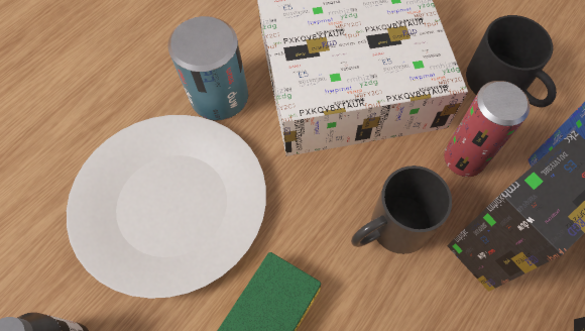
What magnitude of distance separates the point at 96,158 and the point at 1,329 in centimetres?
21.6

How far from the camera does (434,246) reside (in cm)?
52.5

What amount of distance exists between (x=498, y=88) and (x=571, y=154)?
0.336 feet

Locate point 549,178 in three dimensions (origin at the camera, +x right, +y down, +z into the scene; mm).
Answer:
(217, 11, 378)

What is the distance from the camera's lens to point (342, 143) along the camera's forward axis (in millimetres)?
575

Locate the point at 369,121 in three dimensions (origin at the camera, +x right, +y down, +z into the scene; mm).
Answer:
(90, -51, 535)

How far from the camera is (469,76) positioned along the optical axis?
1.996ft

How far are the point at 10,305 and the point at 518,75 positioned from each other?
2.030ft

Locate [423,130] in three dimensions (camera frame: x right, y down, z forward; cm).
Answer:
(16.6, -4.4, 58.2)

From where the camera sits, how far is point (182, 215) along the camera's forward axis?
54.7 centimetres

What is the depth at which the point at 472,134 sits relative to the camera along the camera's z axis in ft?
1.578

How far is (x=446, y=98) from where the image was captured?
518mm

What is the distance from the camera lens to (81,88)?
24.75 inches

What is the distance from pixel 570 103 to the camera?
599mm

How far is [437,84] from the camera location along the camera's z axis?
0.517 m
